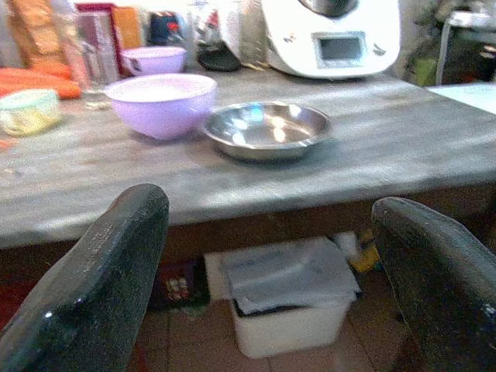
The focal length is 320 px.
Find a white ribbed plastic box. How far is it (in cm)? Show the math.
Position in the image: (284, 331)
Edge pixels: (236, 329), (340, 328)
Size in the image = sqrt((340 - 236)**2 + (329 - 328)**2) = 104 px
Actual size ~ 29.6 cm
Distance = focal length * actual size / size in the image = 320 * 29.6 / 104 = 91.1 cm
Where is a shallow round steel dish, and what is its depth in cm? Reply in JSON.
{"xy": [256, 131], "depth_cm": 42.5}
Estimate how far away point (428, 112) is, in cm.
49.9
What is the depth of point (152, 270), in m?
0.088
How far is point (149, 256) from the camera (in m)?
0.084
